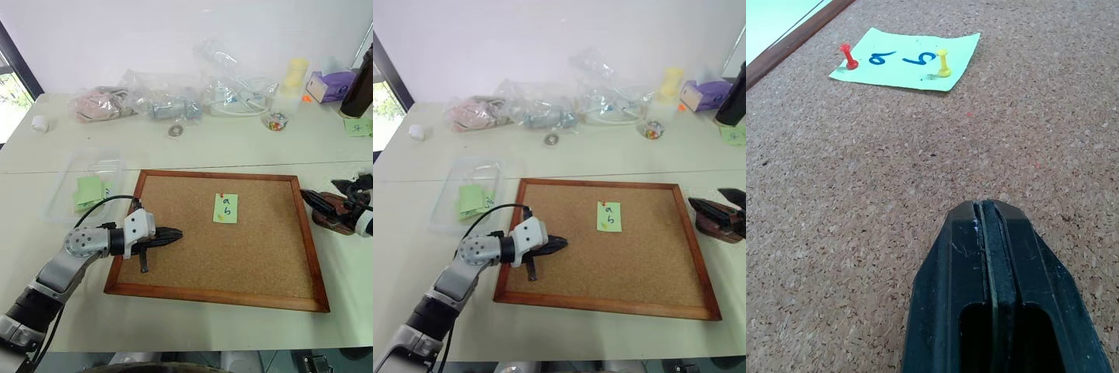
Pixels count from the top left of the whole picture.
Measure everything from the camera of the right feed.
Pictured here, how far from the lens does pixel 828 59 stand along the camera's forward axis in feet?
0.664

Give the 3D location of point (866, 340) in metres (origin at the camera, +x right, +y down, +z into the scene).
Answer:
(-0.019, 0.046, 0.091)

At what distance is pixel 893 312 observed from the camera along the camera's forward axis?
94 mm

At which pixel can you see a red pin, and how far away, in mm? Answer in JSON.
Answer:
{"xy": [849, 57], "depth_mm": 185}

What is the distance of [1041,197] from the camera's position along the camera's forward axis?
0.362ft

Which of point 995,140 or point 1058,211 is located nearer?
point 1058,211

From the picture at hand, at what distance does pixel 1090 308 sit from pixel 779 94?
19.1cm

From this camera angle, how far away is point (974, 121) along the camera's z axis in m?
0.142

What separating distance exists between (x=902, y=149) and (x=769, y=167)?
0.063 meters

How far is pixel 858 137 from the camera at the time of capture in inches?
5.85

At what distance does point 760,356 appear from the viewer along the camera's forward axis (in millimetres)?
94

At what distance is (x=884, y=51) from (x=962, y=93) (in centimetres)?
7.0

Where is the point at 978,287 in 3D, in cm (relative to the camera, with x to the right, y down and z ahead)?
(0.9, 2.0, 6.0)

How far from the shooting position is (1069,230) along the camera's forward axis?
100 millimetres

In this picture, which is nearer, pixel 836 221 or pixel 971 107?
pixel 836 221

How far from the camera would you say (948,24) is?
0.681ft

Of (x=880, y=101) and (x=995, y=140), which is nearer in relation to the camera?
(x=995, y=140)

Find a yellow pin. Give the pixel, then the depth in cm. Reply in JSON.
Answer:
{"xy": [943, 63], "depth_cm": 17.1}

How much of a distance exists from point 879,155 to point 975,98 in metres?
0.056
